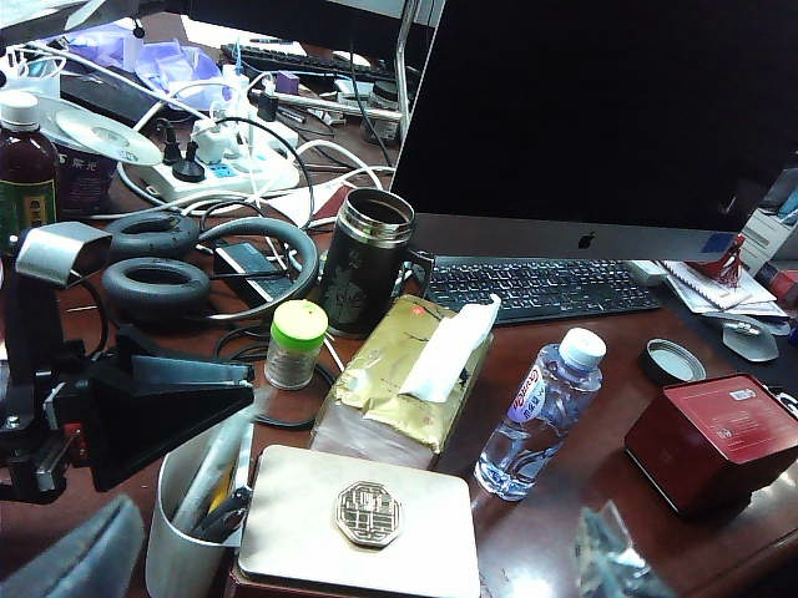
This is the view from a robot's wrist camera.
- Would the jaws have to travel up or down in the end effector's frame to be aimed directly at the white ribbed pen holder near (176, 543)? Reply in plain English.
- It's down in the gripper's frame.
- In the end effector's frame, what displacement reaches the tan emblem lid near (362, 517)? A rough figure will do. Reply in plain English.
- Go 2 cm to the left, 24 cm down and 18 cm forward.
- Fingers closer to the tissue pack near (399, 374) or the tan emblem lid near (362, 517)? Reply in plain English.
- It's the tan emblem lid that's closer.
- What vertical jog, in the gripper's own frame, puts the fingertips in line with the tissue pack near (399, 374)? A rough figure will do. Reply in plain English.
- The up/down offset of the tissue pack near (399, 374) from the tool axis, in the tool frame, is 23 cm down.
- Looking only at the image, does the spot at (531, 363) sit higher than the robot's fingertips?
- Yes.
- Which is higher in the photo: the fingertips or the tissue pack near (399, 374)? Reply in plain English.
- The tissue pack near (399, 374) is higher in the photo.
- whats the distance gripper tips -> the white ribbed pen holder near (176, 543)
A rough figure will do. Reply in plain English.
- 29 cm in a straight line.
